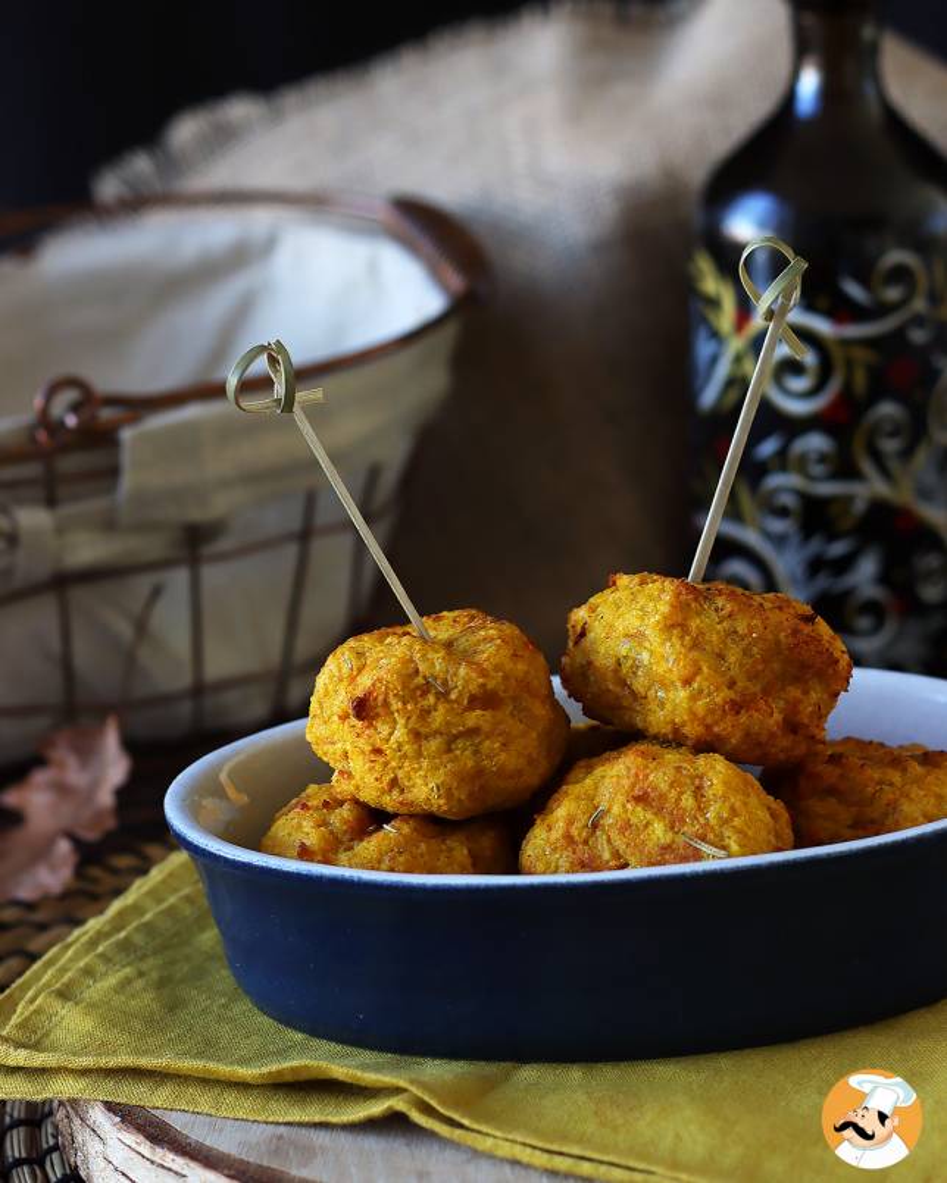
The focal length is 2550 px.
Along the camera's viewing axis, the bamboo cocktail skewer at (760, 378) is 17.6 inches out.
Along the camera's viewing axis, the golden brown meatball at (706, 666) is 17.0 inches out.
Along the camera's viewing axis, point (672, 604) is 17.2 inches out.
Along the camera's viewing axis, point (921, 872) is 16.7 inches out.
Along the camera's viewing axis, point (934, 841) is 16.5 inches out.
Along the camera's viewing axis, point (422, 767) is 16.9 inches out.
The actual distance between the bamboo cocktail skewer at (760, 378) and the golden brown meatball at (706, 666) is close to 2.1 inches.
